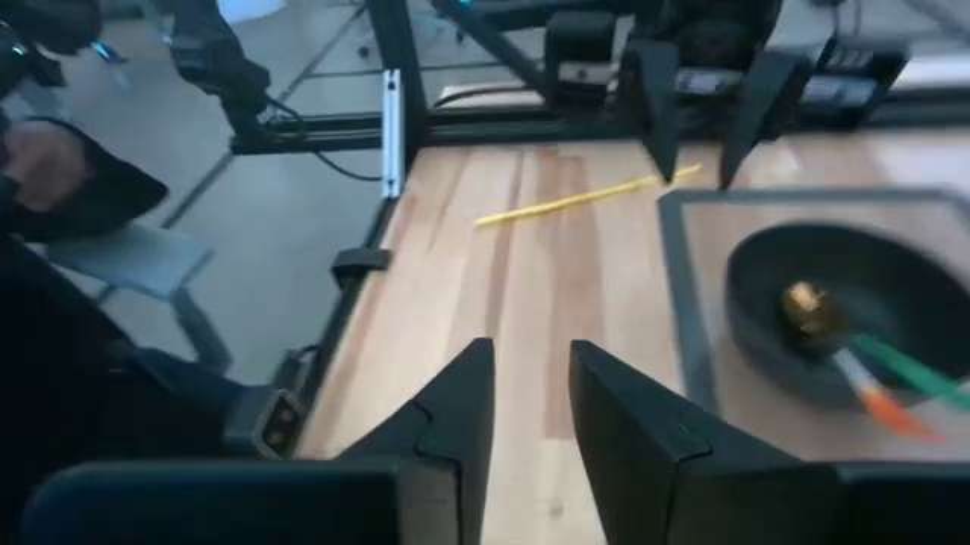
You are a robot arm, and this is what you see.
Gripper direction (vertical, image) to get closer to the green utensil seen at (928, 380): down.
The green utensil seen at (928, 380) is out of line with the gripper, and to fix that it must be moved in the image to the left.
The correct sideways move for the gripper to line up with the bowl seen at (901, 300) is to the right.
